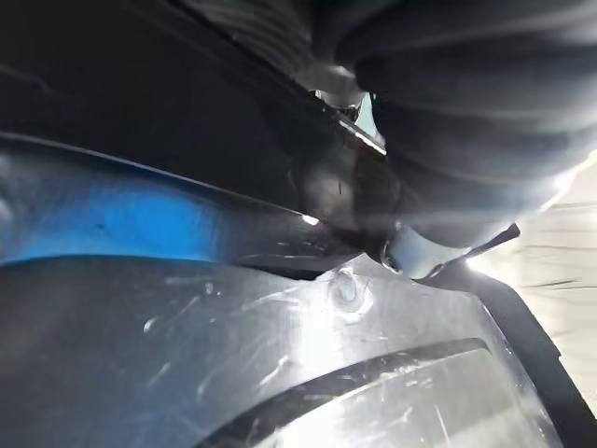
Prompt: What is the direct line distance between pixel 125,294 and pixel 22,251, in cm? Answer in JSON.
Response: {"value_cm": 7.1}

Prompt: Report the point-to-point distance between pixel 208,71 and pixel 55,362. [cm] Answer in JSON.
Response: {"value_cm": 12.1}

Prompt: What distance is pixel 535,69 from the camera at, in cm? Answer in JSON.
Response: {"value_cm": 11.1}

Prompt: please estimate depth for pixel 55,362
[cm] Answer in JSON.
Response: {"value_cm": 10.4}

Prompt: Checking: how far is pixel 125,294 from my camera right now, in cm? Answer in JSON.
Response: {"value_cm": 9.3}

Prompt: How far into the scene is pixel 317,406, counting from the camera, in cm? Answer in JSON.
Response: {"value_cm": 13.9}

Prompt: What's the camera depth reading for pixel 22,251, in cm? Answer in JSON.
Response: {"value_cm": 12.4}

